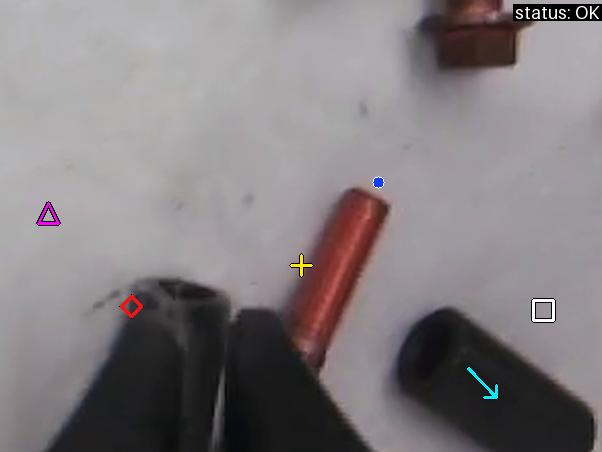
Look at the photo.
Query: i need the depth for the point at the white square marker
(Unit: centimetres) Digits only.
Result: 22.2
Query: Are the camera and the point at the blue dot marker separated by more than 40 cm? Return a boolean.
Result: false
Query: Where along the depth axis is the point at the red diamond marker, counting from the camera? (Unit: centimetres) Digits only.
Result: 17.9
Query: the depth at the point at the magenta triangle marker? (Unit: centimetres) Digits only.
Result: 18.0
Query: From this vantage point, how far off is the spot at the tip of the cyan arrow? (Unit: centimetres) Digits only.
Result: 20.5
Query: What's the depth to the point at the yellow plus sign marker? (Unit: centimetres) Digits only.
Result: 20.0
